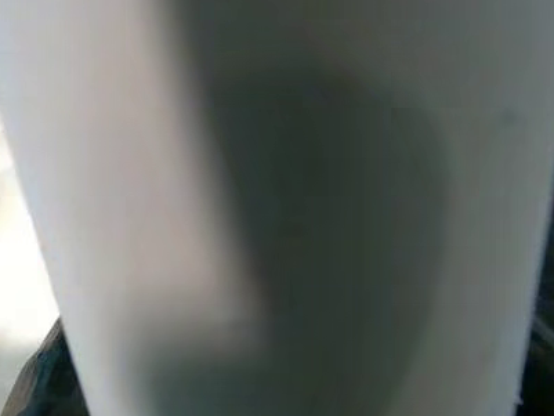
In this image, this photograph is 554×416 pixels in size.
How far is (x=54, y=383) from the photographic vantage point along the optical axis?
60 mm

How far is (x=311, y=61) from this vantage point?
4.6 cm

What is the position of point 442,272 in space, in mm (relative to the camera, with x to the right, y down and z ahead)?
(17, 7, 61)

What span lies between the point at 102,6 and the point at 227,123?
0.049 ft

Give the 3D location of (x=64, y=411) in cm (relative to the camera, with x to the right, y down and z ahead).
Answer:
(-2.3, 2.2, 5.9)

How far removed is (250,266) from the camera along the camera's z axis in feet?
0.17

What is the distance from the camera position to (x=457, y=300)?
0.06 m

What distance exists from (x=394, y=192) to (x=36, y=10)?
0.04m

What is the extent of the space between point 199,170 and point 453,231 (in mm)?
28

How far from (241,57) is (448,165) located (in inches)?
0.97

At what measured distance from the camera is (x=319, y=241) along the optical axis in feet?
0.17

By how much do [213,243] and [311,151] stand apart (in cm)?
1.3

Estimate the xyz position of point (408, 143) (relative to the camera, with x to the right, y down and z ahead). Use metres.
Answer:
(0.012, -0.006, 0.053)

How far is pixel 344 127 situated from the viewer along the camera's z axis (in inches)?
1.93

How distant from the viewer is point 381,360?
0.06 m

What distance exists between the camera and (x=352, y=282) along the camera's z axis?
2.18 inches

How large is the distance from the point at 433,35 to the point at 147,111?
2.7 centimetres

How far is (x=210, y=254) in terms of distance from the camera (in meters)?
0.05
